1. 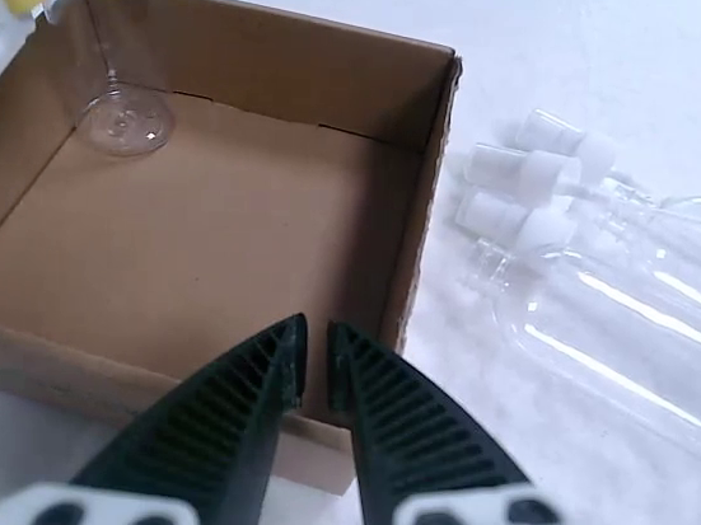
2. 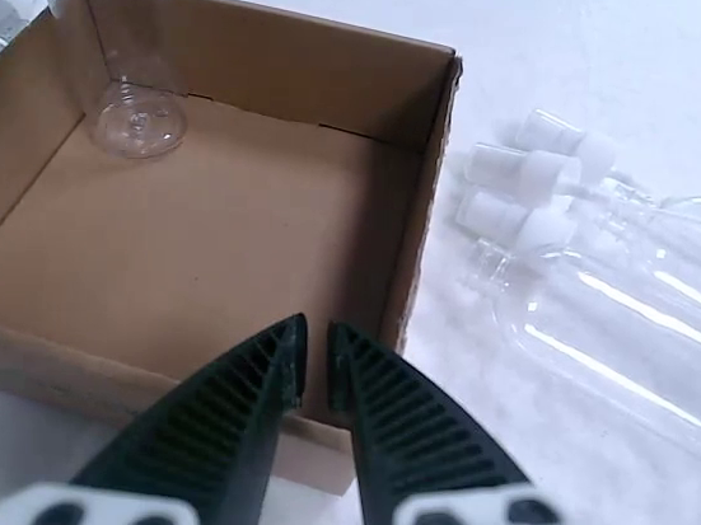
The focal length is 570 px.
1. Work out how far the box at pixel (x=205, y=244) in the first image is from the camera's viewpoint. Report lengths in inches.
8.6
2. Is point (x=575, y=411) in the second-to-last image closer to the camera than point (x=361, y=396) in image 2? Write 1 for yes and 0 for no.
0
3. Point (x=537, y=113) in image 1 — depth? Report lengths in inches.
10.1
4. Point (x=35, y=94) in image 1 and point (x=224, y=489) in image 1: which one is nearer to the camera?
point (x=224, y=489) in image 1
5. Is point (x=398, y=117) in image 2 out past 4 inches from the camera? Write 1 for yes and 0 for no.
1
